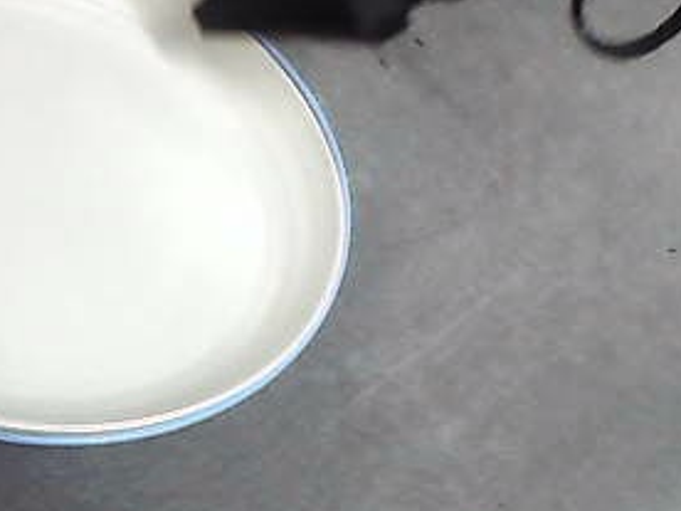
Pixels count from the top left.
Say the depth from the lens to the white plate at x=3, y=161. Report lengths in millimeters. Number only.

410

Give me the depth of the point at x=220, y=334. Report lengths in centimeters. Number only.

40.0

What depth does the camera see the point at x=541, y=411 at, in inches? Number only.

17.2

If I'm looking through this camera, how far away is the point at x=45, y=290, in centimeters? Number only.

38.8

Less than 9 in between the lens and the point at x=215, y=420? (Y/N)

N

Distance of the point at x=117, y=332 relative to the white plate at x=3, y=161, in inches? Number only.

2.9

